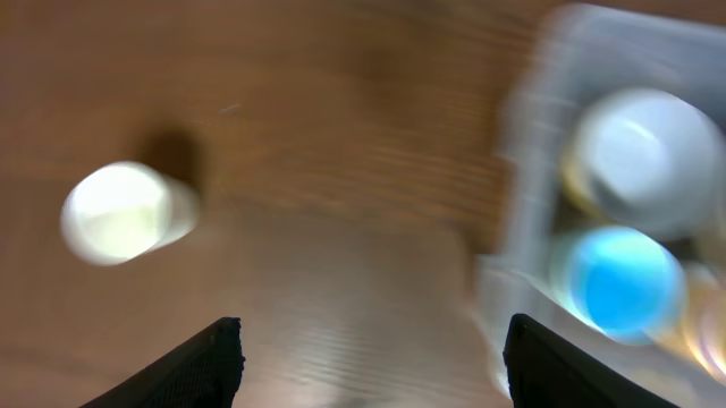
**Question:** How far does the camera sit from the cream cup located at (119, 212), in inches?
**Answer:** ~12 inches

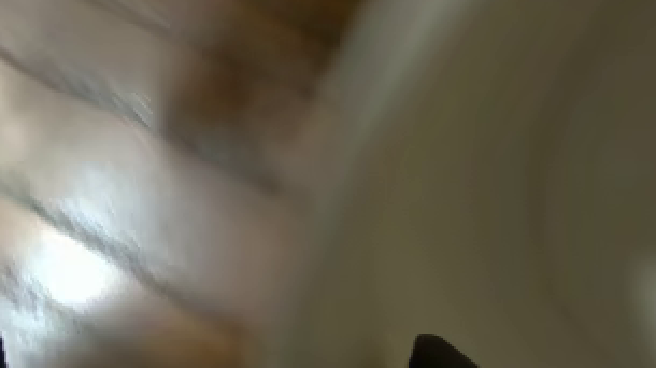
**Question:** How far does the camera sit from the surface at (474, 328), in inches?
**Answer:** ~5 inches

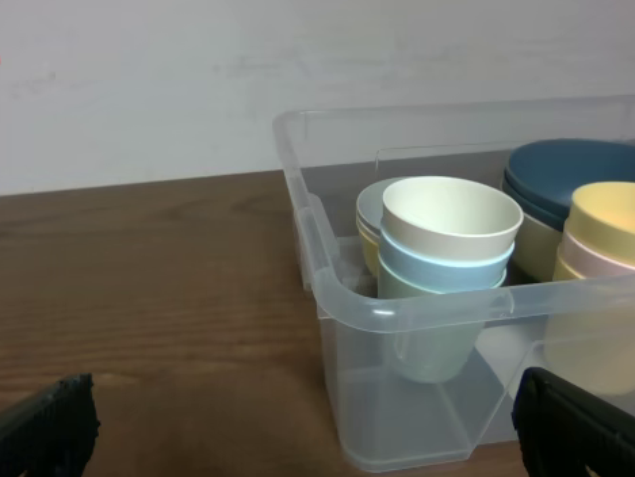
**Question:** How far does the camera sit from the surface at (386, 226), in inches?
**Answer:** ~10 inches

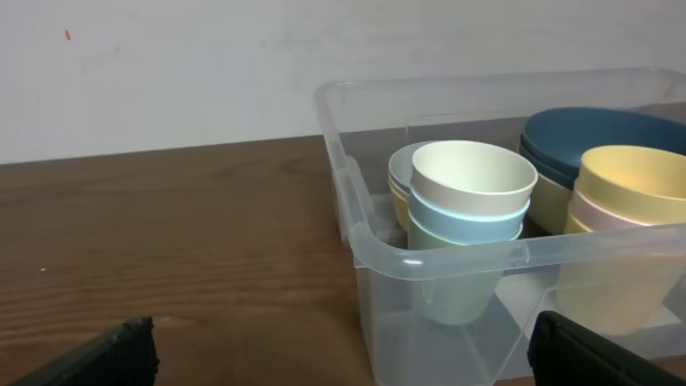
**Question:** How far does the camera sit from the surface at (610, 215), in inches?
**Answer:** ~9 inches

